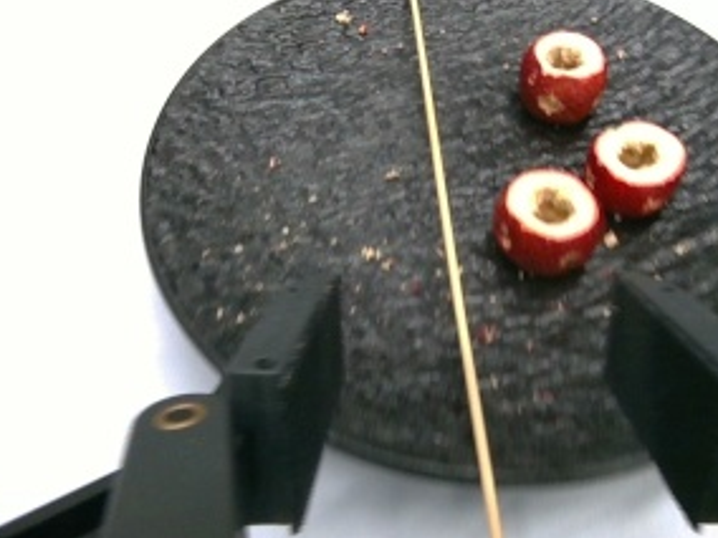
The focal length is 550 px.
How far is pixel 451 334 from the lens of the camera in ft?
0.48

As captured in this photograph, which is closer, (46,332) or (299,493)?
(299,493)

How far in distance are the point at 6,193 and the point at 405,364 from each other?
0.15 metres

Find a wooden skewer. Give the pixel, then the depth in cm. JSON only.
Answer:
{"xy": [451, 269], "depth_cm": 16.0}

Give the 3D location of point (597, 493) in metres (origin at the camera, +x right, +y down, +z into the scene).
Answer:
(0.061, 0.058, 0.133)

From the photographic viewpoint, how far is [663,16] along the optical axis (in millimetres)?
201

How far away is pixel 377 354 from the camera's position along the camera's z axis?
0.14 meters

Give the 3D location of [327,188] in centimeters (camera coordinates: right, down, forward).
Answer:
(-0.9, -2.6, 17.7)

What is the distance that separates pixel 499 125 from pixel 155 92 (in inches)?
5.27

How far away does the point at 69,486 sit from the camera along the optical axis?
145mm

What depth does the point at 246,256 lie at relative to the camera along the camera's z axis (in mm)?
158

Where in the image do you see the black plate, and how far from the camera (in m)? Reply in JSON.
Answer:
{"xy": [264, 170], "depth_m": 0.178}

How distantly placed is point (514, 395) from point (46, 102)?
8.09 inches

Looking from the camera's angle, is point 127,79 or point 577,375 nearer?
point 577,375

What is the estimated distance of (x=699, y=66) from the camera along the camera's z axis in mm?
189

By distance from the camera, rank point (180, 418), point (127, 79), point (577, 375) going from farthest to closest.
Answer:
point (127, 79) → point (577, 375) → point (180, 418)

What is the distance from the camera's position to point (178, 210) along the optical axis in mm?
162

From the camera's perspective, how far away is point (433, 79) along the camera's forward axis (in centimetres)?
20.4

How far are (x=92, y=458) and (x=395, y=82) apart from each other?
0.505 ft
